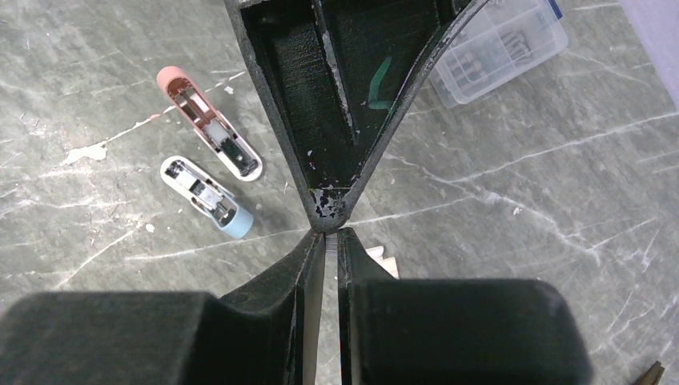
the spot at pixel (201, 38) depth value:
0.321m
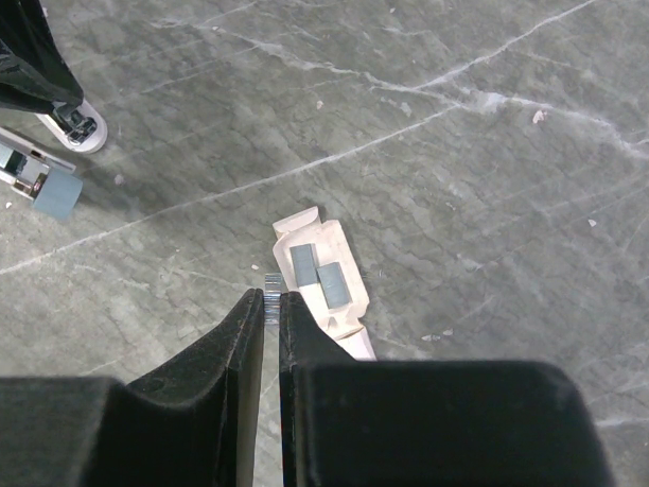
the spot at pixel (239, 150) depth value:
0.281m
